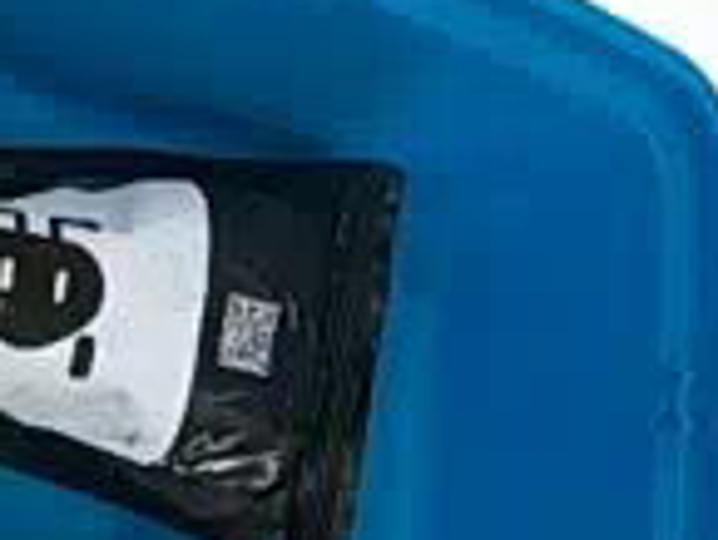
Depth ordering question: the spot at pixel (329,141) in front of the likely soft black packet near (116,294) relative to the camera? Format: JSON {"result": false}
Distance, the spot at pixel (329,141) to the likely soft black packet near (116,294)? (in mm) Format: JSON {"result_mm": 74}
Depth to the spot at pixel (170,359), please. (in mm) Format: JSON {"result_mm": 188}
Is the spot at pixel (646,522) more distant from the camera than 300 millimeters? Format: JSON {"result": false}
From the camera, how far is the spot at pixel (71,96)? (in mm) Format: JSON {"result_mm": 220}
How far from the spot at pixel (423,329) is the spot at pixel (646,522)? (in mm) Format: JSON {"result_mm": 74}
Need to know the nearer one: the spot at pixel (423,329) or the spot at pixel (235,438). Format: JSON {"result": "spot at pixel (235,438)"}
